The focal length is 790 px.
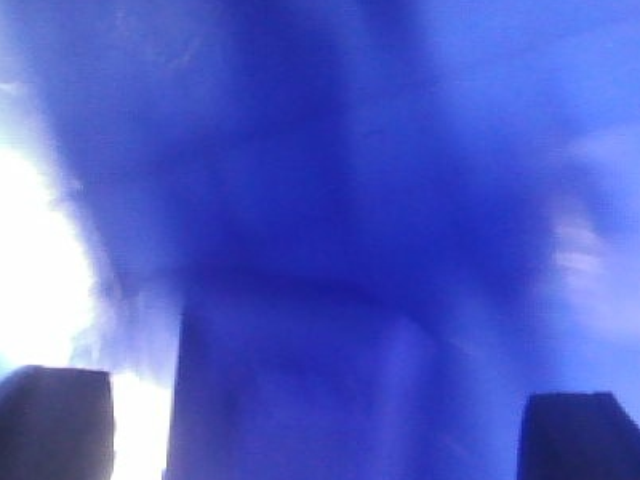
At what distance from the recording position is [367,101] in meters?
0.22

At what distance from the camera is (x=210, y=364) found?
0.16 m

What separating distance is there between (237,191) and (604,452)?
0.460 feet

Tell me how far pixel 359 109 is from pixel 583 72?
0.06m

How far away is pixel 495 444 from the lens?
22.9 cm

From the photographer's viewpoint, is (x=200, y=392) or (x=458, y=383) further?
(x=458, y=383)

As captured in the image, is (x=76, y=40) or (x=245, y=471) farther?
(x=76, y=40)

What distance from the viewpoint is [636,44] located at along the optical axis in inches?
8.50

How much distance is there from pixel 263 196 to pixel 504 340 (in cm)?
8.0

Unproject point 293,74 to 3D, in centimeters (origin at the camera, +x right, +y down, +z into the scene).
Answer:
(-0.7, -4.5, 21.5)

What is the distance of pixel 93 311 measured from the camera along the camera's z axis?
20.5cm

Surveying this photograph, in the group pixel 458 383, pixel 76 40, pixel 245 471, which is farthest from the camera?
pixel 458 383

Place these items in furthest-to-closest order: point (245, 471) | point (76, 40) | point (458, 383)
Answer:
point (458, 383) > point (76, 40) > point (245, 471)

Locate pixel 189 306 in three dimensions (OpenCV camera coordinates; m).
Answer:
(-0.034, 0.018, 0.208)

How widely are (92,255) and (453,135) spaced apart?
0.330 feet

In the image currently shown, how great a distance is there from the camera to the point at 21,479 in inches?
3.50

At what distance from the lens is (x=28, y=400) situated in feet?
0.33

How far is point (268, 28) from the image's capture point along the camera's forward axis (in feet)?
0.68

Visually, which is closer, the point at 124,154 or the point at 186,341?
the point at 186,341

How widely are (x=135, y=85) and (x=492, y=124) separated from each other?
95 mm

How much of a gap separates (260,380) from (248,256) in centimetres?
6.5

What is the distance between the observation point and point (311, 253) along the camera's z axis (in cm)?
22.0

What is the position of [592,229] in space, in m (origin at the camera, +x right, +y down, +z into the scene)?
(0.072, -0.003, 0.212)
